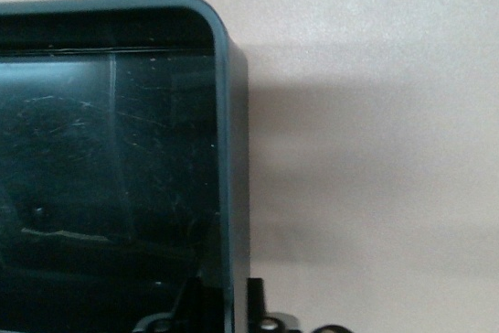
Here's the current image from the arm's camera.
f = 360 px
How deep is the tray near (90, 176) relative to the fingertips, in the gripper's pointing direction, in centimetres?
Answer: 7.6 cm
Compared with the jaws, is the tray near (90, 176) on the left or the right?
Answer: left
